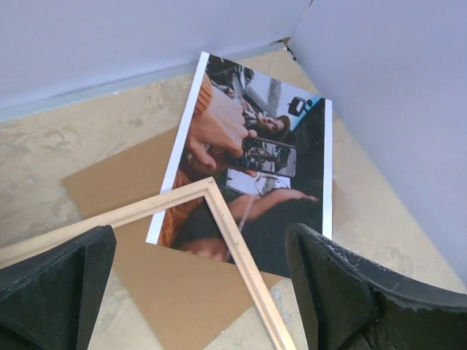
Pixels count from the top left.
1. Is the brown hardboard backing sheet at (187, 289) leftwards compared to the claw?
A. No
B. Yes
B
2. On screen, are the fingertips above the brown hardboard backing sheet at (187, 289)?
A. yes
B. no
A
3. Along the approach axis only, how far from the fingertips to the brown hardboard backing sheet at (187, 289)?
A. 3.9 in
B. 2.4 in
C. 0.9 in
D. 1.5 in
A
